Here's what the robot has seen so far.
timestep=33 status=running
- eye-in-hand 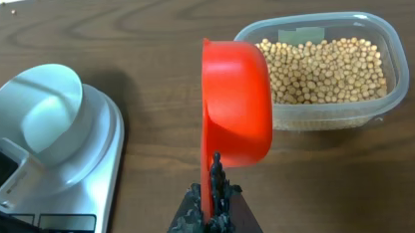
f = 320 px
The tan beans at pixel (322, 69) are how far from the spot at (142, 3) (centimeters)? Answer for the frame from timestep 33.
32.6 cm

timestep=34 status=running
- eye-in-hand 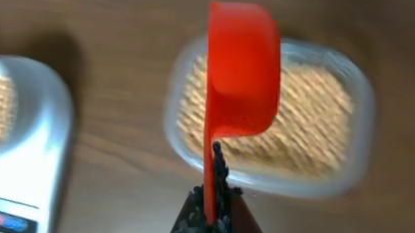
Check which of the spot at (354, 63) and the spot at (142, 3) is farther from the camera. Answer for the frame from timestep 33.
the spot at (142, 3)

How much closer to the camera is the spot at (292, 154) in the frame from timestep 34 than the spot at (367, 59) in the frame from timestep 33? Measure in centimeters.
4.7 cm

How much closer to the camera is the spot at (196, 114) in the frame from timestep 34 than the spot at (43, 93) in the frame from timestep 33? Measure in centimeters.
9.6 cm

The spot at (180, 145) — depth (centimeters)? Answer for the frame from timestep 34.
27.6 cm

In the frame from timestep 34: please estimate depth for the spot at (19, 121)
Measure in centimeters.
31.5 cm

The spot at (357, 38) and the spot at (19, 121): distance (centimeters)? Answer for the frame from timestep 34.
34.7 cm

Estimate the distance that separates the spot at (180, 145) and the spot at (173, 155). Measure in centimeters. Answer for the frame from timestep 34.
7.7 cm

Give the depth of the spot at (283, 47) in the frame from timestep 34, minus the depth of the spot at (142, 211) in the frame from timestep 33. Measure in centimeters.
-7.6 cm

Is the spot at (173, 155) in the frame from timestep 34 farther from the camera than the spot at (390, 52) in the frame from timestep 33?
yes

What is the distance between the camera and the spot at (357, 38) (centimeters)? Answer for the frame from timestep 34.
32.5 cm

